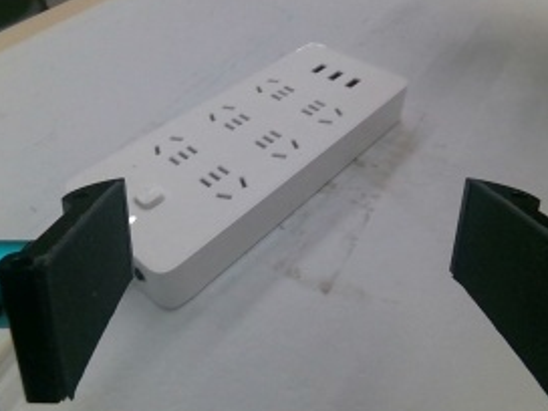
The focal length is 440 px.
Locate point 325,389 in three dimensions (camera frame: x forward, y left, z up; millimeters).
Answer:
(183, -21, -76)

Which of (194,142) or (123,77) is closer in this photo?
(194,142)

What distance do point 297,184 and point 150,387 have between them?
4.82 inches

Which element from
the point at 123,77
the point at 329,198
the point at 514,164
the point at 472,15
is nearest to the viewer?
the point at 329,198

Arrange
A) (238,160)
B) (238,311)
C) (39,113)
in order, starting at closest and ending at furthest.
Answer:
1. (238,311)
2. (238,160)
3. (39,113)

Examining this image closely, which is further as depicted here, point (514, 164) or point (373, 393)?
point (514, 164)

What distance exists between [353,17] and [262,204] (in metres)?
0.300

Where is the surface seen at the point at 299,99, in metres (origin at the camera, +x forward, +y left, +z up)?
(0.280, -0.016, 0.068)

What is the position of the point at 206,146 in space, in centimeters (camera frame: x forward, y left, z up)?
(24.5, 3.8, 3.4)

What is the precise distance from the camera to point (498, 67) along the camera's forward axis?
37.0 cm

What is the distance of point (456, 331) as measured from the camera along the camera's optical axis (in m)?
0.203

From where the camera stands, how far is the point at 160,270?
0.186 meters

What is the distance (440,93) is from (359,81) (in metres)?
0.084

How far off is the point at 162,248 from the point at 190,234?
0.57 inches

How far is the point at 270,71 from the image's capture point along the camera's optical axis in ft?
0.994

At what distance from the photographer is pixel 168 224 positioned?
0.670 ft

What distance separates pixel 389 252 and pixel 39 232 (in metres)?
0.192

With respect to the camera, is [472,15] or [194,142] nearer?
[194,142]

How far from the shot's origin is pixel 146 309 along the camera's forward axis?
0.206 metres

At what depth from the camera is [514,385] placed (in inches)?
7.35

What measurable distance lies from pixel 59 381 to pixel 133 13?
0.451m

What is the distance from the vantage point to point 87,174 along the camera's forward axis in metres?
0.226

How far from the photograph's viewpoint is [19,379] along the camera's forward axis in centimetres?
18.1
